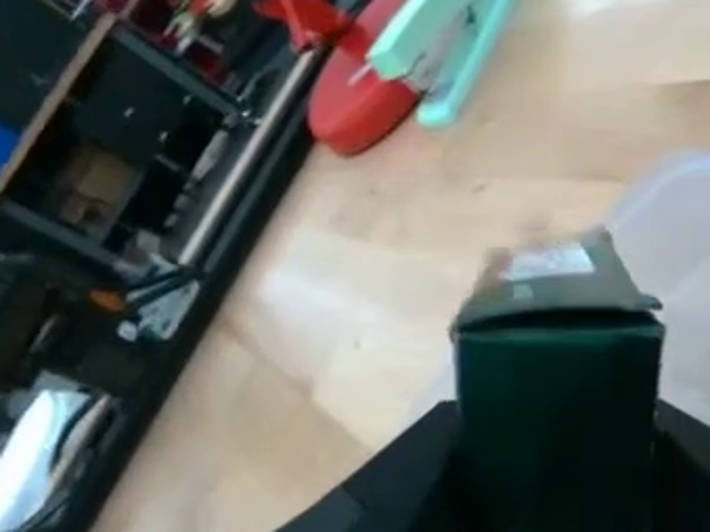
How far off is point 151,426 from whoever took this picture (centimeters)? ~54 centimeters
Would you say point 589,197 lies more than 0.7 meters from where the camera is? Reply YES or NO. NO
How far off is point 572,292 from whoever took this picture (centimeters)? ~8 centimeters
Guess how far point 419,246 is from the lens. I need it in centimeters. ~35 centimeters
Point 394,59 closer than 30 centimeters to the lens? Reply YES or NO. NO
